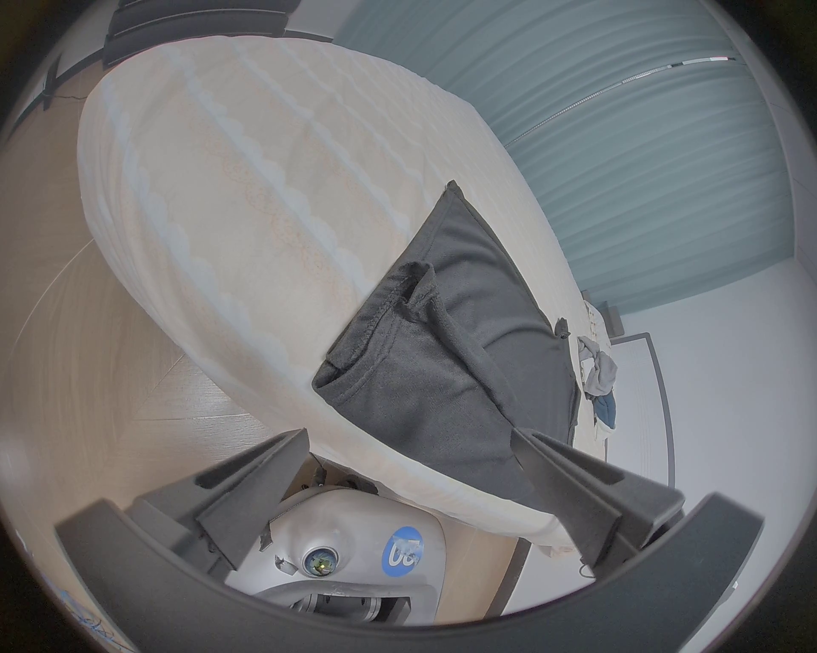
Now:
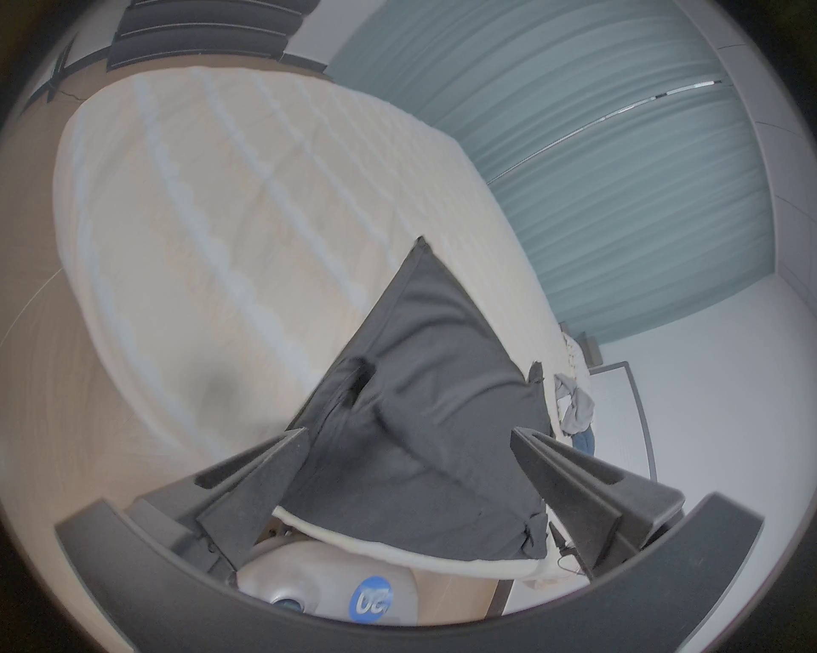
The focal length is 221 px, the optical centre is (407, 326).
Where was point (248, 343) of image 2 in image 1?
[307, 248]
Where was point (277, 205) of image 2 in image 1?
[323, 141]
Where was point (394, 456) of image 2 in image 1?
[445, 366]
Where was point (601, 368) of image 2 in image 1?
[622, 338]
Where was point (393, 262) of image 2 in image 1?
[428, 200]
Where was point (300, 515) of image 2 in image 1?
[357, 419]
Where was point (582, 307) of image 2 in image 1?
[604, 275]
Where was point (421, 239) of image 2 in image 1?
[452, 183]
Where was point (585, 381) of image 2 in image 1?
[607, 349]
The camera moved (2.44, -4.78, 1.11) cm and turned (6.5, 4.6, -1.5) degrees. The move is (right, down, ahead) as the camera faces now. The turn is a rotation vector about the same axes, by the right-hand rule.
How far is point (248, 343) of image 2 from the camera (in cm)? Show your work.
Match in image 1: (307, 248)
Lens distortion: too large to triangulate
Estimated depth: about 11.9 cm
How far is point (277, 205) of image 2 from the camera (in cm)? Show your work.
Match in image 1: (323, 141)
Lens distortion: too large to triangulate
Estimated depth: about 15.5 cm
